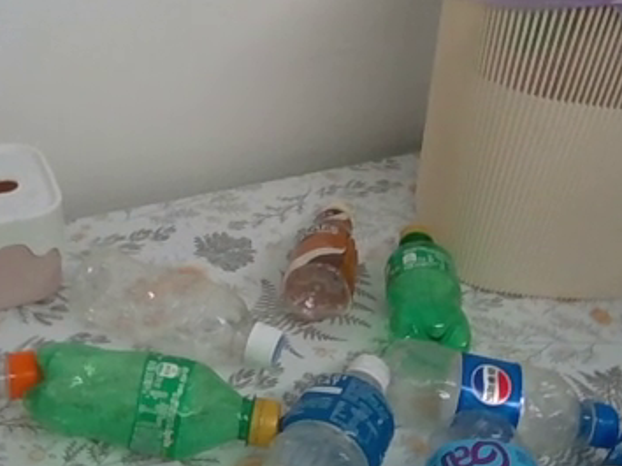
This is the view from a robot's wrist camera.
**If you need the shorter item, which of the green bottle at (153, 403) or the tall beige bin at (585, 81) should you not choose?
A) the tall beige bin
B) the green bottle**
A)

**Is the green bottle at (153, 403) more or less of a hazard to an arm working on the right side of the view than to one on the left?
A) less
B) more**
A)

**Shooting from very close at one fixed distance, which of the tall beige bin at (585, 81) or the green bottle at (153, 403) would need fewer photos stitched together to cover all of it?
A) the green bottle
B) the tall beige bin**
A)

